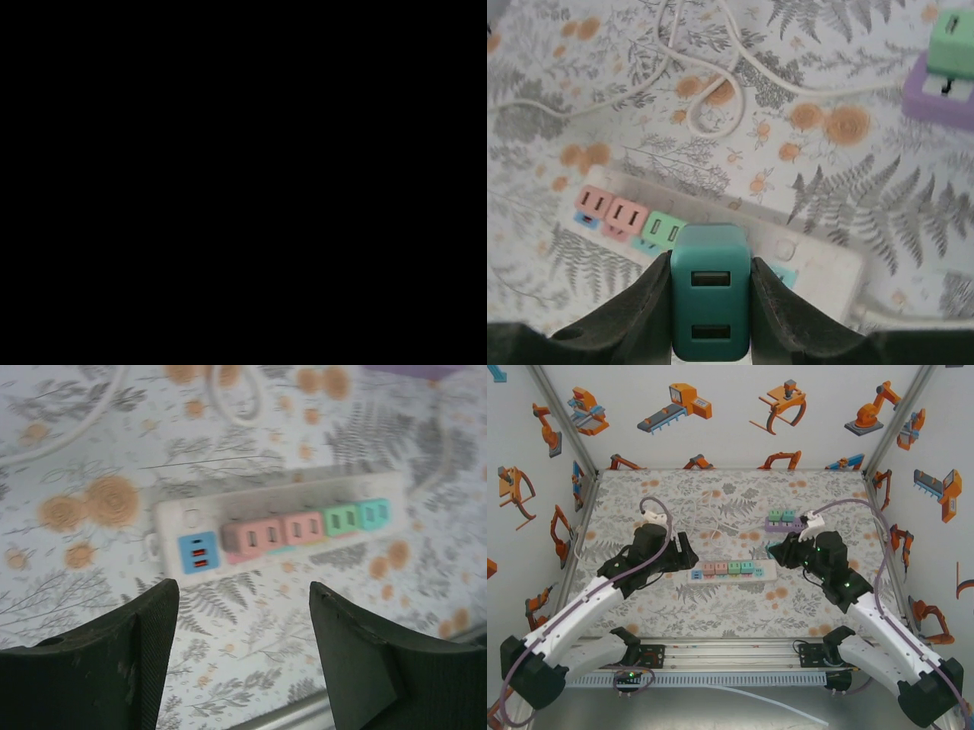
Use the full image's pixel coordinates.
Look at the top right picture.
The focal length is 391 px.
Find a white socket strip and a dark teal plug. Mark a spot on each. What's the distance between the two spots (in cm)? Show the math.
White socket strip: pixel (825, 260), depth: about 29.7 cm
Dark teal plug: pixel (710, 310), depth: about 12.0 cm
Difference in the image plane: about 8.5 cm
Depth difference = 29.7 - 12.0 = 17.7 cm
Straight-line distance = sqrt(difference in the image plane^2 + depth difference^2) = sqrt(8.5^2 + 17.7^2) = 19.6 cm
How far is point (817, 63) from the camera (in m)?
0.390
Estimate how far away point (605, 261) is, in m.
0.419
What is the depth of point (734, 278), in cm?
12.0
